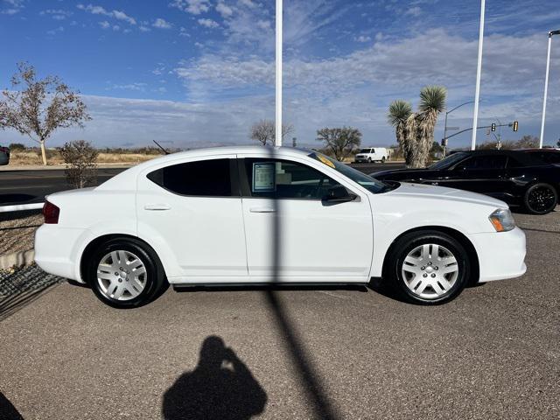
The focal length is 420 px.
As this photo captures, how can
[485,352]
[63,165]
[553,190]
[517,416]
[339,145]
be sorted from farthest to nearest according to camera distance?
1. [339,145]
2. [63,165]
3. [553,190]
4. [485,352]
5. [517,416]

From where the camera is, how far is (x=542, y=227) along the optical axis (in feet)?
26.0

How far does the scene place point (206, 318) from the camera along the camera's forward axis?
12.9 ft

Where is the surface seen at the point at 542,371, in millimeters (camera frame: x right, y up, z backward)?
(1816, -1118, -2930)

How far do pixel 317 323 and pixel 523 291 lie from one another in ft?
7.78

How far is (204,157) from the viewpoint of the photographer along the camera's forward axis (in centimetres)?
427

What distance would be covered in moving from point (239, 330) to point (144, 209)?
1482mm

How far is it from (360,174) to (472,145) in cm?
1748

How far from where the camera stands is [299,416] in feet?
8.23

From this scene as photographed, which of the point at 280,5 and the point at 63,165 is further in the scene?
the point at 63,165

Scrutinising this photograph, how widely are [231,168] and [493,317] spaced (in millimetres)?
2828

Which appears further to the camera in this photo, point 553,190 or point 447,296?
point 553,190

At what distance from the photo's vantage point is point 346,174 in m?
4.39

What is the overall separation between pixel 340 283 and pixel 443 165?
6.67 m

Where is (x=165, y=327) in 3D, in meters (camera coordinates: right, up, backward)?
(-1.02, -1.05, -3.79)

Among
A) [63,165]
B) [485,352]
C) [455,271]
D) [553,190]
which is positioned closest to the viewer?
[485,352]

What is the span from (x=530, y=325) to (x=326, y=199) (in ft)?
6.82

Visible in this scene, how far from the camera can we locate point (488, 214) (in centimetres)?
407

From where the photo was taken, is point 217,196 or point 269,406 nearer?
point 269,406

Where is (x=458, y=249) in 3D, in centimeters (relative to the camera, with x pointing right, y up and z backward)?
(170, -38, -402)

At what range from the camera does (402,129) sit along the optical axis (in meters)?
20.9

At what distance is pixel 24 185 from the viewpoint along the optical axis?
17.6 metres

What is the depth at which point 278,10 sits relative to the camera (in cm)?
1010
